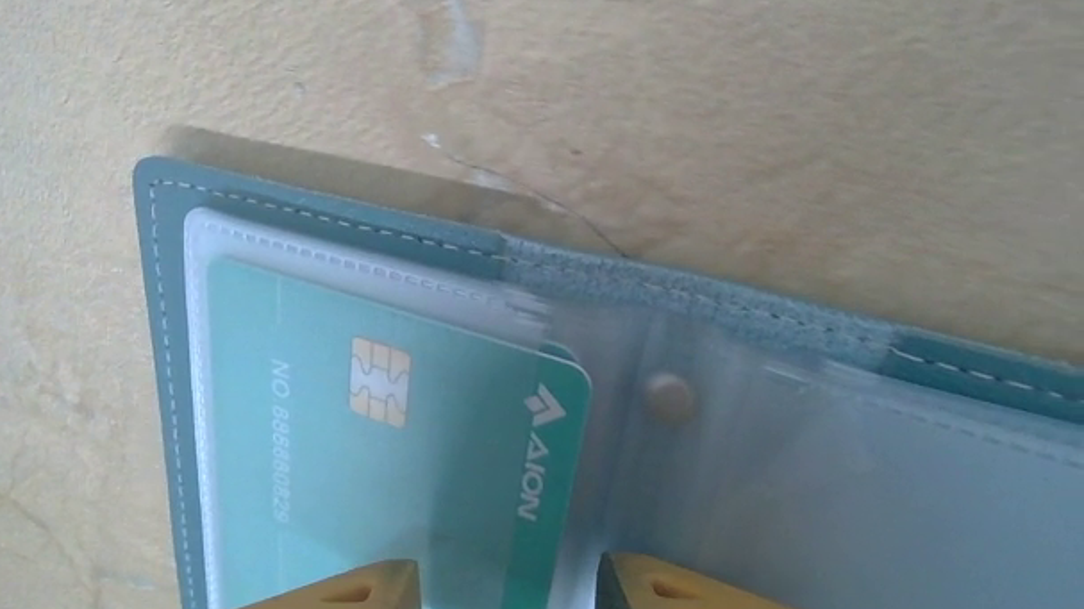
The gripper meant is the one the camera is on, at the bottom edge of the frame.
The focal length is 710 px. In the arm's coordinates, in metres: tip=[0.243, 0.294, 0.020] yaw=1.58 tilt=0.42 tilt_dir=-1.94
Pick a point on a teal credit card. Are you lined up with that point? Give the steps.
Teal credit card: pixel (388, 429)
Going straight down, the gripper lands at: (514, 588)
Error right in the image ~ -0.018 m
Error up in the image ~ 0.020 m
Image right, in the arm's axes = (cos(yaw), sin(yaw)) = (cos(1.58), sin(1.58)) = (-0.009, 1.000)
Image up, in the arm's axes = (-sin(yaw), cos(yaw)) = (-1.000, -0.009)
Move = error right * image right + error up * image up = -0.018 * (-0.009, 1.000) + 0.020 * (-1.000, -0.009) = (-0.020, -0.018) m
New position = tip + move = (0.243, 0.294) + (-0.020, -0.018) = (0.223, 0.276) m
Distance to move = sqrt((-0.020)**2 + (-0.018)**2) = 0.027 m
Lined up (within 0.02 m)? 0.027 >= 0.02, so no
